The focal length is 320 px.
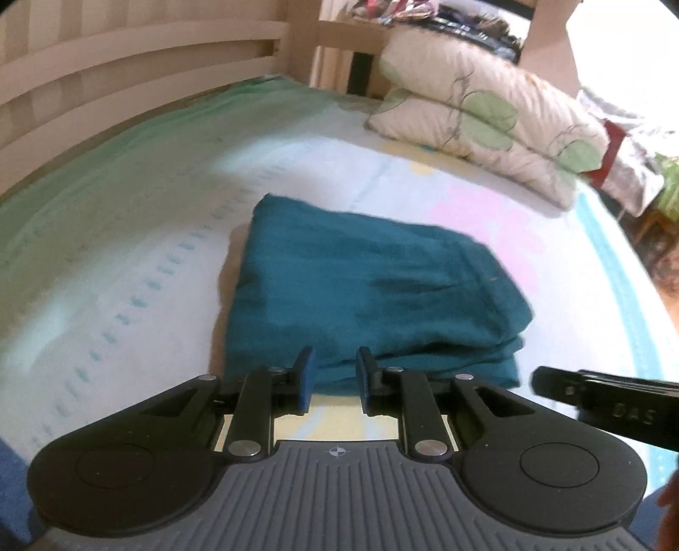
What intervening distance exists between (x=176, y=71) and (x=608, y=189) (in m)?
1.678

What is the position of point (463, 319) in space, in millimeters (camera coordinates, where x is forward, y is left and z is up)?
(269, -106, -28)

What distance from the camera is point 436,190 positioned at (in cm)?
52.9

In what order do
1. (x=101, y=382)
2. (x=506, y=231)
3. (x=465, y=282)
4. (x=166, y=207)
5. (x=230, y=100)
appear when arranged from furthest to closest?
(x=230, y=100)
(x=506, y=231)
(x=166, y=207)
(x=465, y=282)
(x=101, y=382)

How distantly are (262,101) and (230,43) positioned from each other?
0.215m

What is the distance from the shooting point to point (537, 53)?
66.0cm

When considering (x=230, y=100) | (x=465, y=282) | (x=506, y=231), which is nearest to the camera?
(x=465, y=282)

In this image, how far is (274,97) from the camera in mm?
792

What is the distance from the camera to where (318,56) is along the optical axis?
91.9 cm

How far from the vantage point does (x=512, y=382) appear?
0.263 m

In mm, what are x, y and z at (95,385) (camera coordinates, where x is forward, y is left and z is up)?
(196, 211, -82)

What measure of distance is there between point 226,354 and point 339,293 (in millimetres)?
109

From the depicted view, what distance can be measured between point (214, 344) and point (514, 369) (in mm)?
279

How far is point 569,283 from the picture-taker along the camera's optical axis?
1.371ft

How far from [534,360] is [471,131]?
532 millimetres

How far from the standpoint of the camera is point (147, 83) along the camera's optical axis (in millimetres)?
452

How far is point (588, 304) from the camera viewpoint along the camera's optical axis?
39.1 cm

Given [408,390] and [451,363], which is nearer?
[408,390]

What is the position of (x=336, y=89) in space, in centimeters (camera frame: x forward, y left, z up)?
(98.8, 3.2, 72.5)

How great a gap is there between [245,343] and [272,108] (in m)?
0.716

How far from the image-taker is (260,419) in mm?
71

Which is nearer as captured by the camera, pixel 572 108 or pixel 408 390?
pixel 408 390

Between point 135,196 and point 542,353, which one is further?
point 135,196
